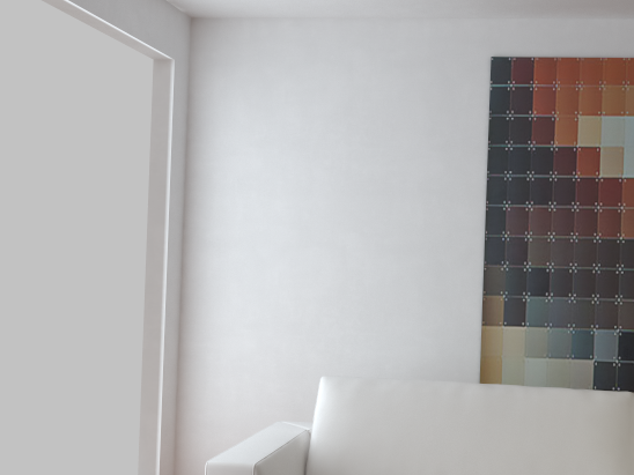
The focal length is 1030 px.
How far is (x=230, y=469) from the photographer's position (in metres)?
3.61

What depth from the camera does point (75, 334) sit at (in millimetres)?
6557

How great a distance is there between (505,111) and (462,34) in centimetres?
43

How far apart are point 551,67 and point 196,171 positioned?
1815 millimetres

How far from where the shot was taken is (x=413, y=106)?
4.96 m

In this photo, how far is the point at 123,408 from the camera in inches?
254

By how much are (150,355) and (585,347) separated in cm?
207

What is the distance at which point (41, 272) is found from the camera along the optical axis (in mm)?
6558

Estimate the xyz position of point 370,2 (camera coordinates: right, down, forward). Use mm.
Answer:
(248, -1075, 4717)

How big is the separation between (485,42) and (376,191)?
0.89 meters

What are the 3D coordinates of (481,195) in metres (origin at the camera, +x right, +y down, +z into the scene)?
(0.79, -0.20, 4.87)

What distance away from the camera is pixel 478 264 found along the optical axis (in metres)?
4.86

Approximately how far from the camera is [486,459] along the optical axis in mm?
3961

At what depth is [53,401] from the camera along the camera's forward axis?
6.42m

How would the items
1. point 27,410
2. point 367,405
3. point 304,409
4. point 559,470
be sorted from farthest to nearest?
point 27,410 → point 304,409 → point 367,405 → point 559,470

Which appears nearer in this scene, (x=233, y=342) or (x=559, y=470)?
(x=559, y=470)

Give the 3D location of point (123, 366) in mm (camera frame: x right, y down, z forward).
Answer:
(-1204, 811, 6524)

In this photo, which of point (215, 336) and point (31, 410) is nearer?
point (215, 336)

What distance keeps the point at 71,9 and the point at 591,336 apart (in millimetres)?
2687

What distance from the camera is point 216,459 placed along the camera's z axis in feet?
12.0

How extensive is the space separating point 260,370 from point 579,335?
1.56 meters

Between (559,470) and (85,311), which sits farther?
(85,311)

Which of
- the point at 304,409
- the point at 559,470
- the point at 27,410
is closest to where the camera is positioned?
the point at 559,470
